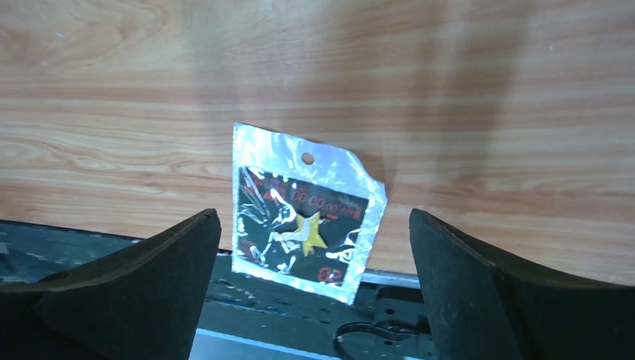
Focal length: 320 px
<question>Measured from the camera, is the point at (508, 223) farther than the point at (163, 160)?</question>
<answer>no</answer>
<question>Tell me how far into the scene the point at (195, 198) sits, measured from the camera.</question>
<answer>~227 mm</answer>
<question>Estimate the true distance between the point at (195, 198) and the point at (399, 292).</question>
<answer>~157 mm</answer>
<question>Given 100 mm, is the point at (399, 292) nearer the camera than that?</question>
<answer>no</answer>
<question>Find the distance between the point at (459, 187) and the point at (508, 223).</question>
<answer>~35 mm</answer>
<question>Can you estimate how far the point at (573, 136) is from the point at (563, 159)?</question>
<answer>~12 mm</answer>
